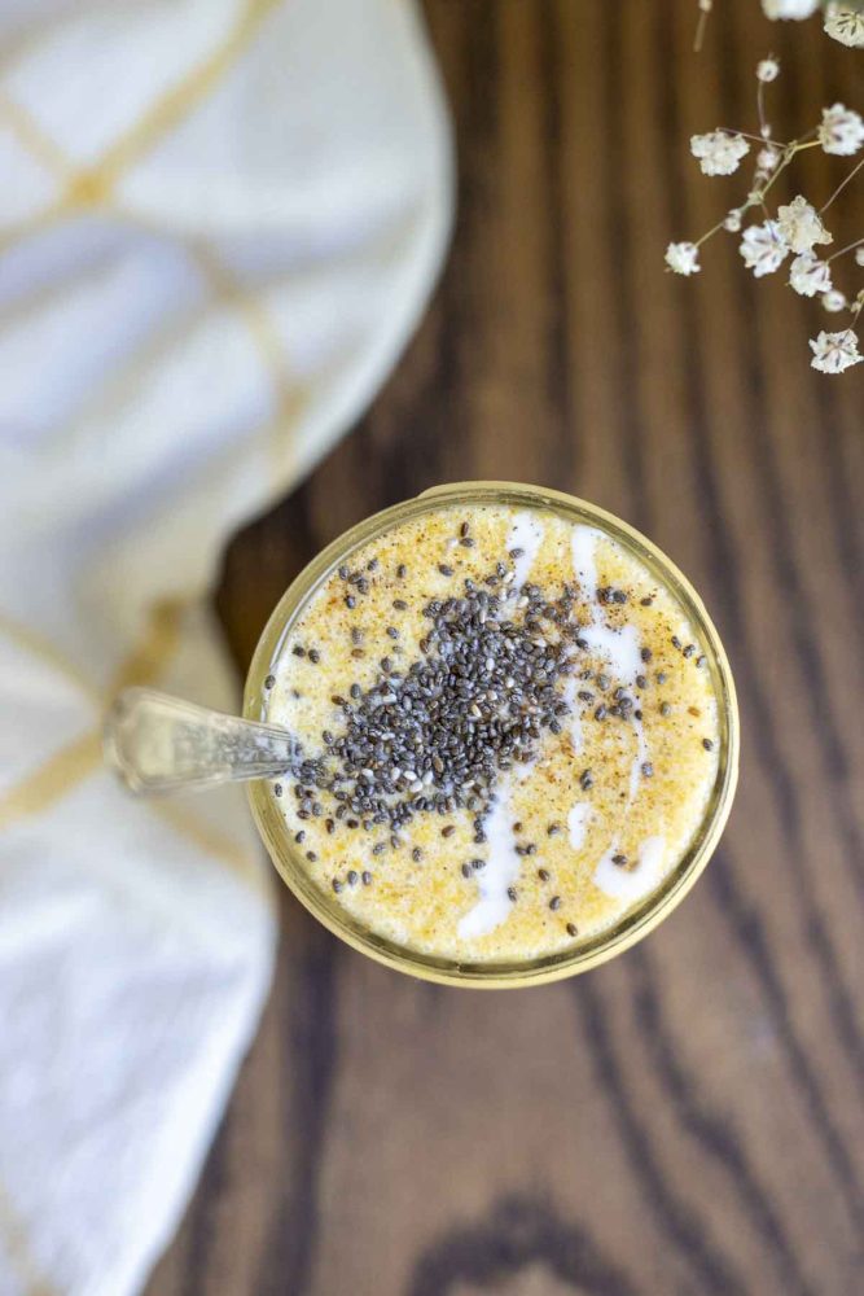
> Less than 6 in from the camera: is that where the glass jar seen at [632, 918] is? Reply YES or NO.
NO.
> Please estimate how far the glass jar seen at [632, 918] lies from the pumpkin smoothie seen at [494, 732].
1.5 in.
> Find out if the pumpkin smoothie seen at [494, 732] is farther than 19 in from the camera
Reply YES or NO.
NO.
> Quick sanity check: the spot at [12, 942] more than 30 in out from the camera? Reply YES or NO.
NO.
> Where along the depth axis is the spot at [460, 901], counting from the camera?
11.7 in.
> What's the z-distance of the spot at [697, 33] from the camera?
12.5 in.
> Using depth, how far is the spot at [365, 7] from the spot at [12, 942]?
6.7 in.
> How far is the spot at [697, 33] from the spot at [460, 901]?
6.1 in.
